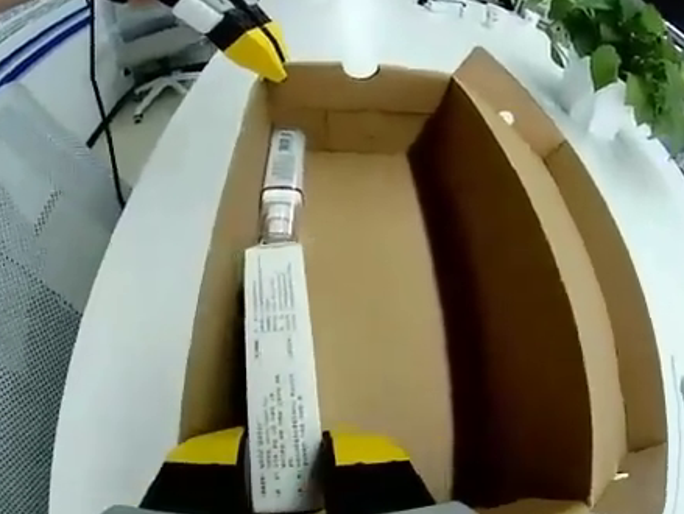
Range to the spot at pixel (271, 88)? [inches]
~9.1 inches
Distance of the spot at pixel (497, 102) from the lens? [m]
~0.249 metres
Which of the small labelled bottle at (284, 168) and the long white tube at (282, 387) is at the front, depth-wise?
the long white tube
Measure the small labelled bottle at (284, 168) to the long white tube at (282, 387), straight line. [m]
~0.163 metres
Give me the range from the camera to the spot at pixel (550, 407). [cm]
~11.6 centimetres
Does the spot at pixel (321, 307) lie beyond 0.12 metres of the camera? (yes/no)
yes
